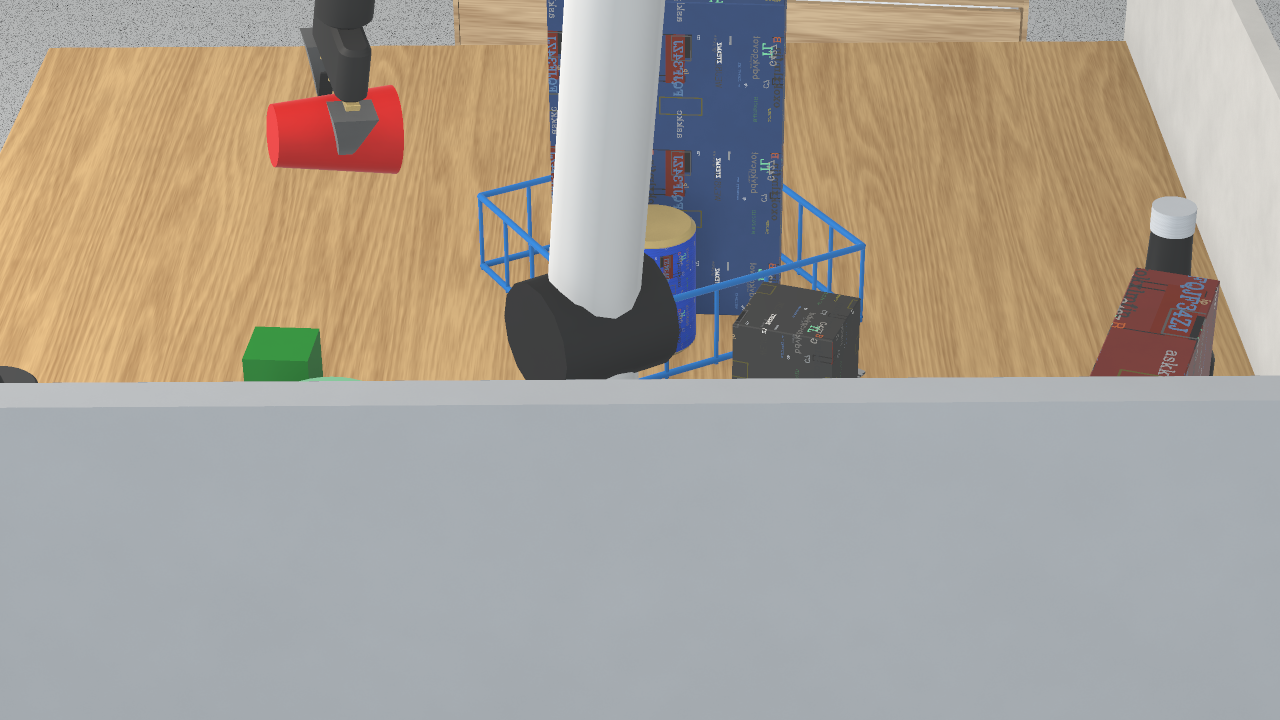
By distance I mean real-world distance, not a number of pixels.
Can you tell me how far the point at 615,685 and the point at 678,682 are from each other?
2.8 cm

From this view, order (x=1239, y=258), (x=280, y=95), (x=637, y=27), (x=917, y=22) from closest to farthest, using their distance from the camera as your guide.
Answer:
(x=637, y=27), (x=1239, y=258), (x=280, y=95), (x=917, y=22)

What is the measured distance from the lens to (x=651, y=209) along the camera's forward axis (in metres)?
2.230

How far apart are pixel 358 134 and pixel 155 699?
1134mm

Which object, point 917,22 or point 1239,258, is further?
point 917,22

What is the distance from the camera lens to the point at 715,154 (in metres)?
2.224

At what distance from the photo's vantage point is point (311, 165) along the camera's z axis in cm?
232.5

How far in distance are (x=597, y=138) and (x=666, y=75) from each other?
0.318 m

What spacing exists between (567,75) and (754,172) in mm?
385

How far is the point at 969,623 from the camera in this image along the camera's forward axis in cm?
116.9

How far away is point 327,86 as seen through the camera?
7.735ft

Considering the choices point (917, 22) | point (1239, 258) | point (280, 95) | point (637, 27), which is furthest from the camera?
point (917, 22)

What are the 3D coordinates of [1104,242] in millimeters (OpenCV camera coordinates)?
(415, -105, 2410)

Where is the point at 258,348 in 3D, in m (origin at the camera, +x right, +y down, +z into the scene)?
(-0.304, -0.009, 2.151)

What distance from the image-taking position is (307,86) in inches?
106.72

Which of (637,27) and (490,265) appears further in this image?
(490,265)

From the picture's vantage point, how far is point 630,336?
1993 millimetres

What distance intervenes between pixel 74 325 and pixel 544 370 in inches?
19.79

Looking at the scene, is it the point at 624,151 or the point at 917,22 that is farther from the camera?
the point at 917,22

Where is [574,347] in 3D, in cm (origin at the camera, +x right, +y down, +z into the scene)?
(-4.8, -0.9, 197.0)

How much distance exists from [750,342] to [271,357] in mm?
437

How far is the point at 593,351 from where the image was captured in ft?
6.493

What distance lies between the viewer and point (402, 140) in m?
2.325
